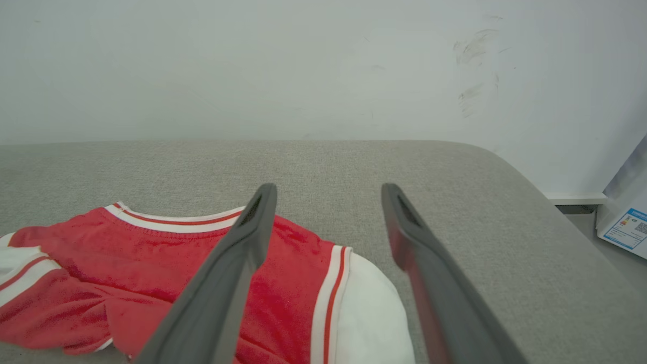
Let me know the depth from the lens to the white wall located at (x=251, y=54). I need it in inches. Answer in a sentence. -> From where the picture was taken, the white wall located at (x=251, y=54) is about 19 inches away.
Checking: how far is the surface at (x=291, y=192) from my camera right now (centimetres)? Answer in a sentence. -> Along the camera's viewing axis, the surface at (x=291, y=192) is 30 centimetres out.
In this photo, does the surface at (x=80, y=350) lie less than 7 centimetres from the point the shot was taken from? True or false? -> false
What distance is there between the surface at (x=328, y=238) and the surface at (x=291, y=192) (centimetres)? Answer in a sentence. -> The vector from the surface at (x=328, y=238) to the surface at (x=291, y=192) has a length of 8 centimetres.
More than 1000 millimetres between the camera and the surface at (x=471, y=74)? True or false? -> false
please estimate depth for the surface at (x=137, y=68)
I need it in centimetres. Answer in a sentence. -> In camera coordinates, the surface at (x=137, y=68) has a depth of 50 centimetres.
